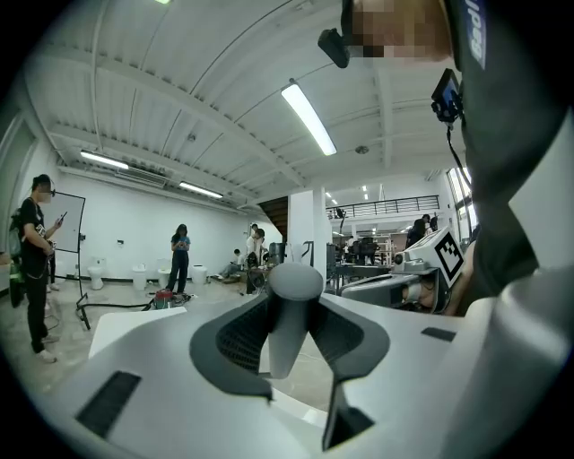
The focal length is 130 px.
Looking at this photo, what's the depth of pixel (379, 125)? 1.714 m.
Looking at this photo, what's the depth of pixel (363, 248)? 3.597 m.
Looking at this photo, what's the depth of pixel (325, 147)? 2.014 m.
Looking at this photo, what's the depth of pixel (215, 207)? 5.215 m.
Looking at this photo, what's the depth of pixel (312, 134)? 1.743 m.
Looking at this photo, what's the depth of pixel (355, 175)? 3.006 m.
